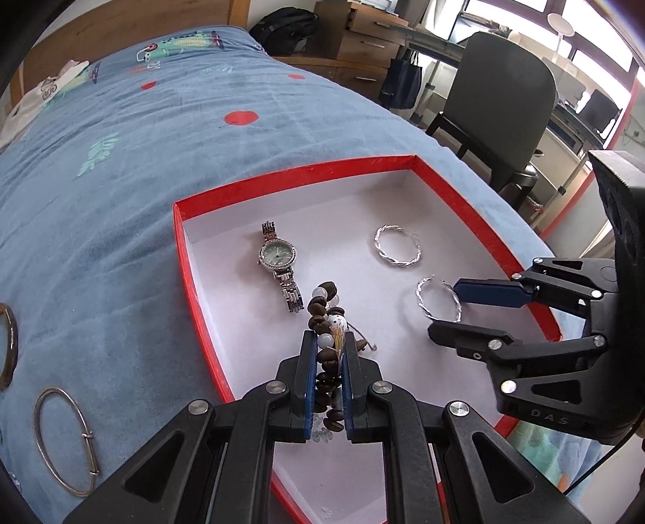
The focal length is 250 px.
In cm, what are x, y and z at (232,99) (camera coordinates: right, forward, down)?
(-14.0, 31.1, -25.4)

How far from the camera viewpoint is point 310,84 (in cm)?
42.6

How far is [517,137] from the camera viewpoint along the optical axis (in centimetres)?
57.2

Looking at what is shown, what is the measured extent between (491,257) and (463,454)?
16.9cm

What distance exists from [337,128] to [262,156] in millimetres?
115

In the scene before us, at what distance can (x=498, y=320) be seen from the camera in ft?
0.507

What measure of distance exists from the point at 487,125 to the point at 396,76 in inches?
30.65

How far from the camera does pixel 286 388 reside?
0.073m

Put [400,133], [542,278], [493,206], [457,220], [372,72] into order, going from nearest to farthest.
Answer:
[542,278], [457,220], [493,206], [400,133], [372,72]

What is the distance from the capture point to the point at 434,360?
0.442ft

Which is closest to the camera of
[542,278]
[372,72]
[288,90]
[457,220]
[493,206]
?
[542,278]

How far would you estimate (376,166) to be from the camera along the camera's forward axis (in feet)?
0.635

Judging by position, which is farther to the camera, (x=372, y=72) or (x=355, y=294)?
(x=372, y=72)

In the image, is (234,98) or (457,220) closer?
(457,220)

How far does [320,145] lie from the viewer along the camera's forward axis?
0.241 m

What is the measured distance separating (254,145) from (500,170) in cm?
85.0

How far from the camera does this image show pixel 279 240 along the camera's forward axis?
0.523 feet

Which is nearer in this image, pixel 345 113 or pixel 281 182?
pixel 281 182

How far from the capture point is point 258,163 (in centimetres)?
20.9

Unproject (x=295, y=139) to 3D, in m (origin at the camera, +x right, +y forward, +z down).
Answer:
(-0.029, 0.244, -0.131)

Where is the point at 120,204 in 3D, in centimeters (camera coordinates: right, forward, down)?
(-17.1, 15.7, -5.1)

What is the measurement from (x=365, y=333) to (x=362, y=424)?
0.080m

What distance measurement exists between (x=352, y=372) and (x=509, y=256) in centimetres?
15.6
